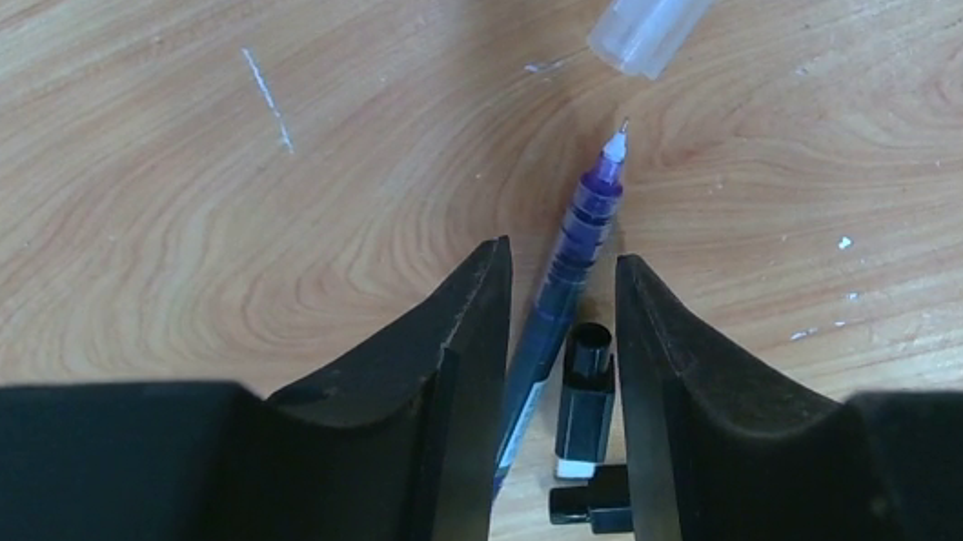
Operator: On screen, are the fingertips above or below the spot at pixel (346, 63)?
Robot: Below.
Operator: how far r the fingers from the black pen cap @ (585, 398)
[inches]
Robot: 1.3
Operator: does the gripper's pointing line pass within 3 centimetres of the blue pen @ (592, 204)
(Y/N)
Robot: Y.
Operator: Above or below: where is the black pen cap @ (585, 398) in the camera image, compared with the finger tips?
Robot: Below.
